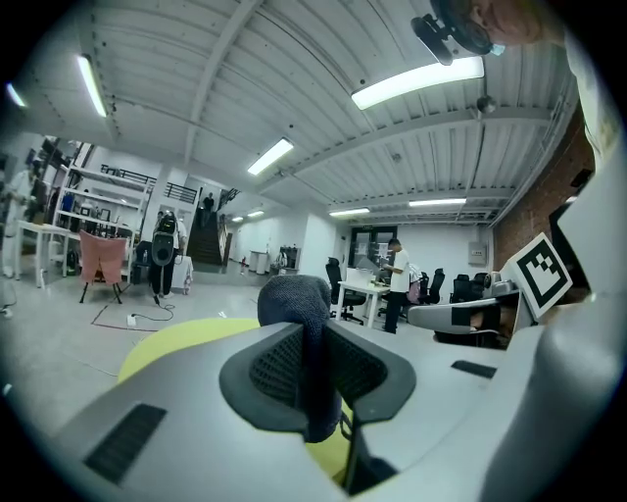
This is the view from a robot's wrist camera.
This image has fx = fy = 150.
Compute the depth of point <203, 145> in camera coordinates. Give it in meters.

2.232 meters

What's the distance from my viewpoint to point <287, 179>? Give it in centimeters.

319.7 centimeters

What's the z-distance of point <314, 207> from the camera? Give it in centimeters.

451.6 centimeters

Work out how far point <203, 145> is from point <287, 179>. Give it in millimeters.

1946 millimeters

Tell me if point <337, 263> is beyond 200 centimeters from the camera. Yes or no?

Yes

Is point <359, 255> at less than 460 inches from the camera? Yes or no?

Yes

